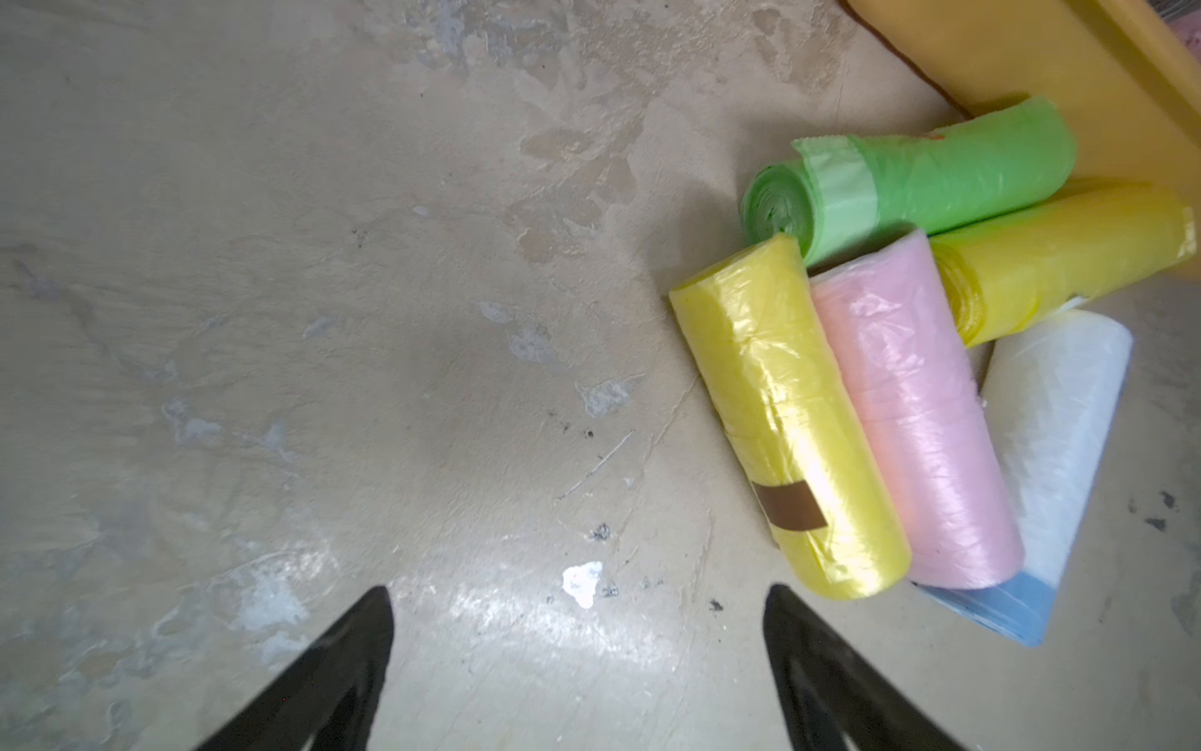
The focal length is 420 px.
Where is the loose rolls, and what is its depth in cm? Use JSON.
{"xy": [911, 403], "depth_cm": 15.7}
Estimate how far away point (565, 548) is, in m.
0.16
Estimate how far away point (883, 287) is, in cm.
15.3
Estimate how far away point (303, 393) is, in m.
0.14
